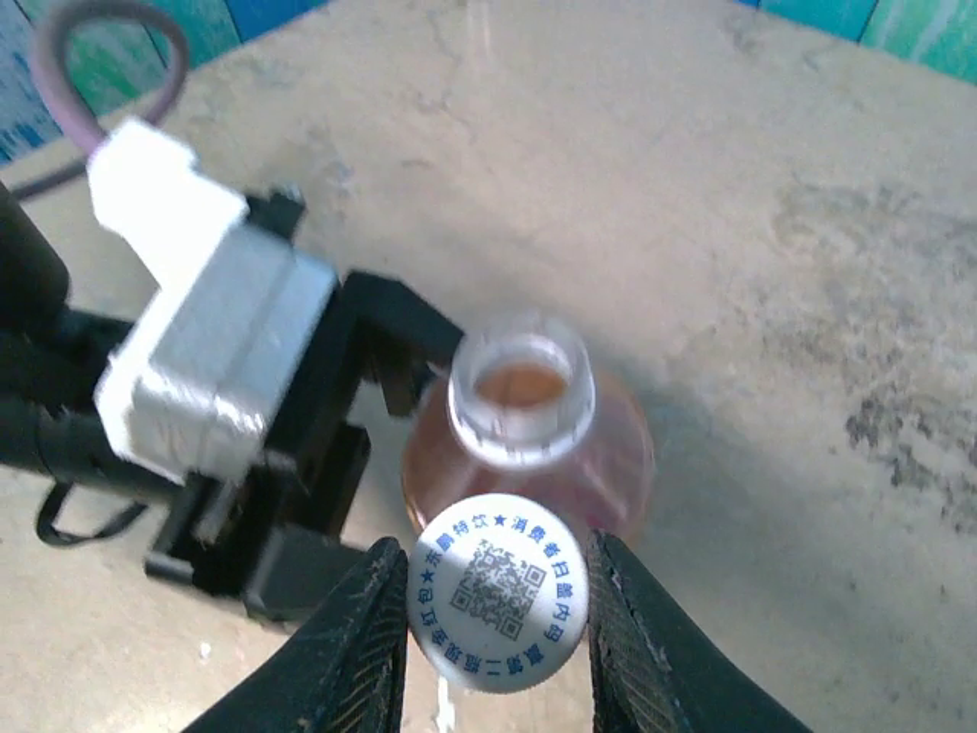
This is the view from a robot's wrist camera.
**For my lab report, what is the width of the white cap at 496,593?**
1.1 inches

